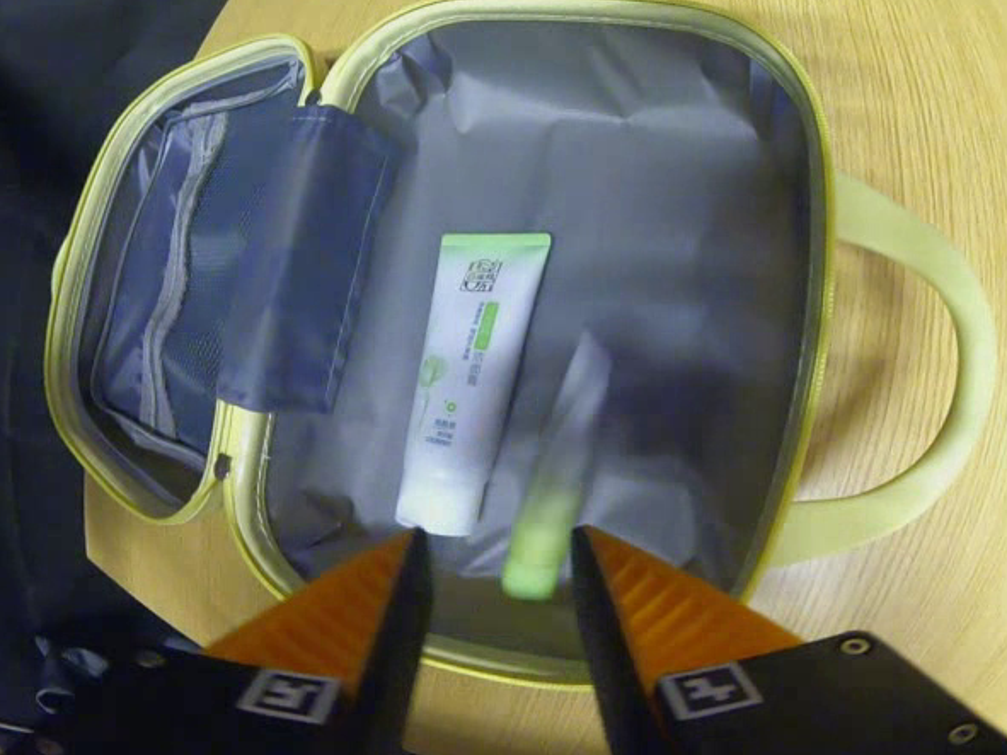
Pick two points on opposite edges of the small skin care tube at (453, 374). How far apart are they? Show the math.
True span ≈ 4.2 cm
Edge pixels: (420, 366), (512, 390)
Span in the image = √((512 - 420)² + (390 - 366)²) = 95 px
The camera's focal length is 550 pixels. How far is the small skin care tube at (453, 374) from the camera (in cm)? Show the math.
Depth = focal length · true span / span in the image = 550 · 4.2 / 95 = 24.3 cm
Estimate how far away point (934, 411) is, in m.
0.18
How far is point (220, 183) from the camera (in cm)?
30.5
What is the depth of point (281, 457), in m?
0.23
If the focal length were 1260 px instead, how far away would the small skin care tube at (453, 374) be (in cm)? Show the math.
Depth = focal length · true span / span in the image = 1260 · 4.2 / 95 = 55.7 cm
